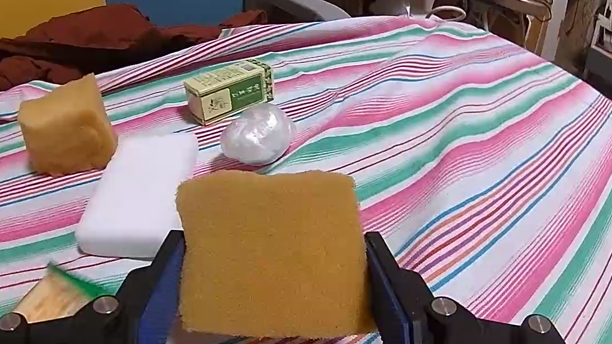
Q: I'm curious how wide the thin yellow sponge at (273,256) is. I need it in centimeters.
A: Around 5.7 centimeters.
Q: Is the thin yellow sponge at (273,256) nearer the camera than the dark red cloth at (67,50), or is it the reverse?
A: The thin yellow sponge.
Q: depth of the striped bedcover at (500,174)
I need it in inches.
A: Around 8.2 inches.
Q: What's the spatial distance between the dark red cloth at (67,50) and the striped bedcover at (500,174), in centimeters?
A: Around 51.2 centimeters.
